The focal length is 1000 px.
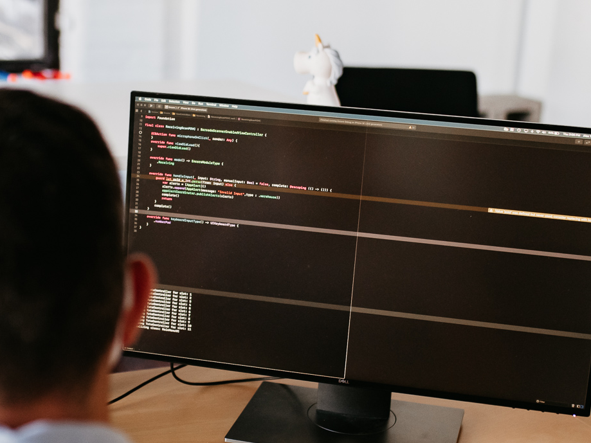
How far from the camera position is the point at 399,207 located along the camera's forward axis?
1280 millimetres

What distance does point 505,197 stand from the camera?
49.9 inches

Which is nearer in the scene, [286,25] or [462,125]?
[462,125]

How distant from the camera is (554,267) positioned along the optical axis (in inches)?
50.1

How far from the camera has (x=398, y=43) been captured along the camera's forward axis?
4482 millimetres

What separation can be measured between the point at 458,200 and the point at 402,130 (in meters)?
0.11

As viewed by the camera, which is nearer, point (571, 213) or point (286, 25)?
point (571, 213)

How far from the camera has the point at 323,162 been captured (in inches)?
50.5

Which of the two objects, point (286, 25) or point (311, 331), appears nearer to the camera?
point (311, 331)

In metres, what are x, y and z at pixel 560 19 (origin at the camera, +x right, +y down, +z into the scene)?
(1.22, -0.93, 4.79)

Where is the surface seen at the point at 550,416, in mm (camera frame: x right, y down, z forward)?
(376, 289, 1494)

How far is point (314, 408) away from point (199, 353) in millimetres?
204

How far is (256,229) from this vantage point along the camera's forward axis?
1.30 m

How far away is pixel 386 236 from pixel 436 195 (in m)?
0.08

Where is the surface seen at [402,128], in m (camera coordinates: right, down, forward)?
(0.13, -0.12, 1.27)

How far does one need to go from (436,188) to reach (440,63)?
347 cm

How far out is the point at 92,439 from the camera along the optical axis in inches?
24.1

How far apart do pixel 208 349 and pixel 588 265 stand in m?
0.50

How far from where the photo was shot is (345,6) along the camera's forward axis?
430cm

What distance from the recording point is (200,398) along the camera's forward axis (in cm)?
147

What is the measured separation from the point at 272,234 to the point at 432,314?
0.23m
